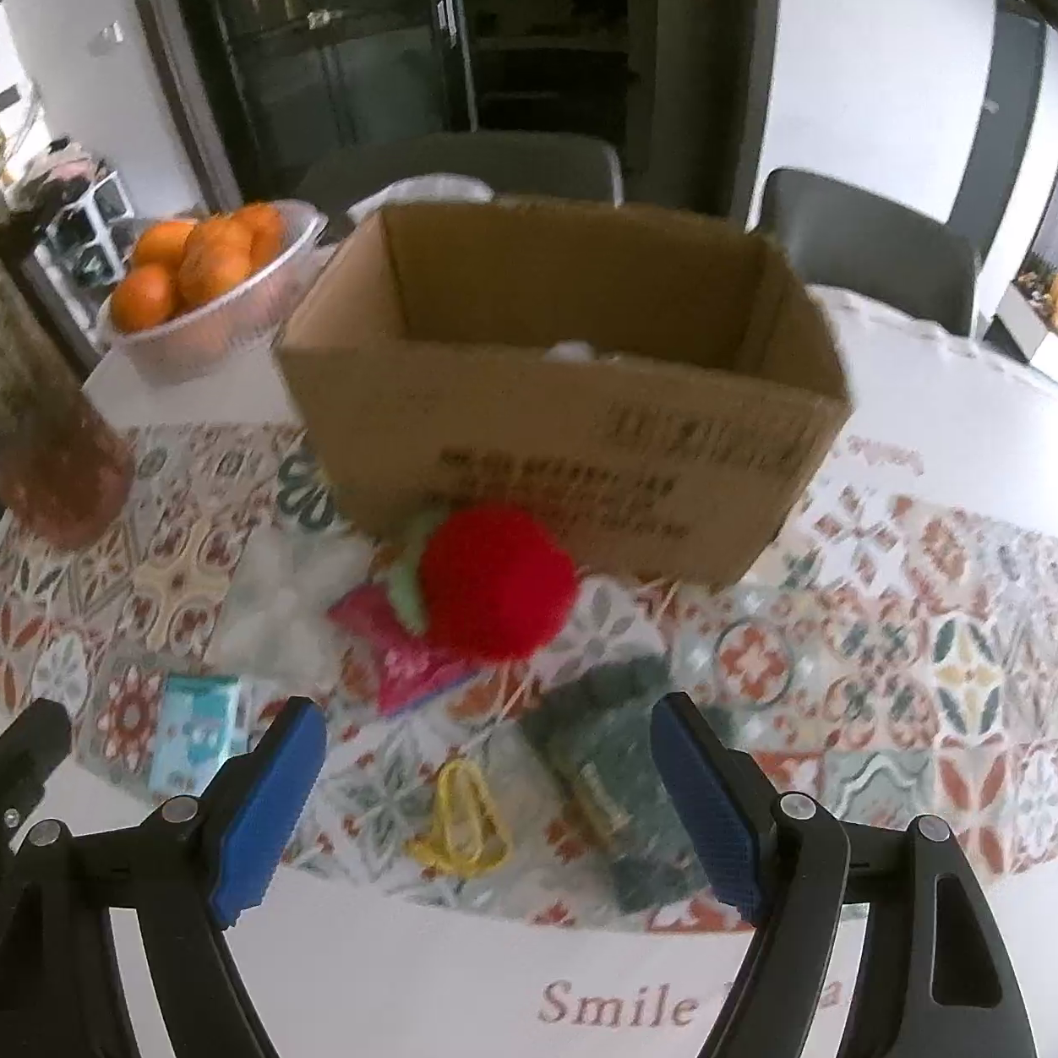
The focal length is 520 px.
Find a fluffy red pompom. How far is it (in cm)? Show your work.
Pixel: (499, 586)
Edges: (488, 503), (507, 659)
Apparent size = √((507 − 488)² + (659 − 503)²) = 157 px
Real size ≈ 7.2 cm
Distance = focal length × real size ÷ apparent size = 520 × 7.2 ÷ 157 = 23.8 cm
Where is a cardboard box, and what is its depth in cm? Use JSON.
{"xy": [672, 455], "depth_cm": 19.2}
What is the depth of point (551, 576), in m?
0.229
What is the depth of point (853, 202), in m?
0.399
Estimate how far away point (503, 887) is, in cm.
22.1
